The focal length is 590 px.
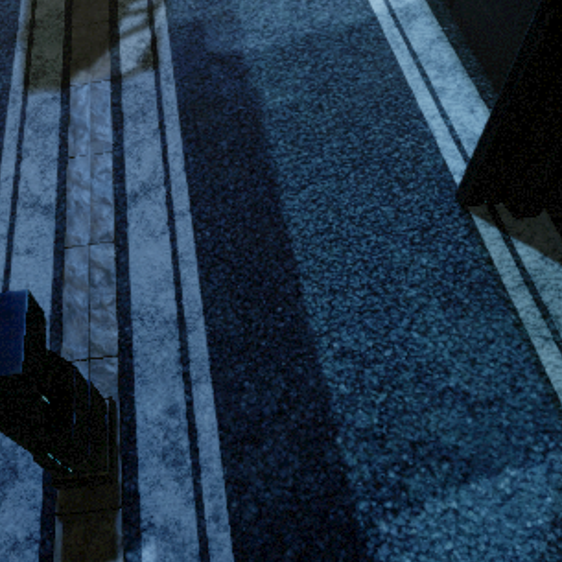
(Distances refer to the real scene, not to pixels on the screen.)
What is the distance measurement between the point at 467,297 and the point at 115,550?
3742 mm

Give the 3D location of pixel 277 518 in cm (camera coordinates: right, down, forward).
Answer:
(-10, 178, 512)

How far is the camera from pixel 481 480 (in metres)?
5.34

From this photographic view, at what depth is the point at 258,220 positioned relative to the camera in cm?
632

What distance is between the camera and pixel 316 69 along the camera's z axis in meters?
7.35

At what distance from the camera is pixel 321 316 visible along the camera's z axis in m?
5.88

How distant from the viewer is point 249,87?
7.19 meters

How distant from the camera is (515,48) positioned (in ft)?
21.5

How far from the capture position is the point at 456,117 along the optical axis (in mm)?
7021

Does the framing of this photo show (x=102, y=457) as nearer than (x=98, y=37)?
Yes

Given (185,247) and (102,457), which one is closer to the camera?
(102,457)

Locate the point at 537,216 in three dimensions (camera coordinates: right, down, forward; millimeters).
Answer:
(2460, -720, 6448)

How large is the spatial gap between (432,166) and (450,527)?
3420 millimetres

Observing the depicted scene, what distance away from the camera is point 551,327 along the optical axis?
5935 mm

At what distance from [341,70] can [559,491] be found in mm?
4762

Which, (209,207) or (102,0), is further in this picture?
(102,0)

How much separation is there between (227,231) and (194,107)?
6.07 feet

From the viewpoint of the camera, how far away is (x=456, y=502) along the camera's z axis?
207 inches

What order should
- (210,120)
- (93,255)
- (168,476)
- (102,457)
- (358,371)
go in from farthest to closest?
(210,120) > (93,255) > (358,371) > (168,476) > (102,457)

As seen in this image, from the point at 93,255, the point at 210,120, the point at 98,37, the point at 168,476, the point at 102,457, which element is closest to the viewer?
the point at 102,457

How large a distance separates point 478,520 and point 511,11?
4864mm

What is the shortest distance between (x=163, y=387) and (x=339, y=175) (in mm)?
2936

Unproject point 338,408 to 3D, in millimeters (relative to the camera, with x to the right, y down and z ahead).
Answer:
(419, 1015, 5517)
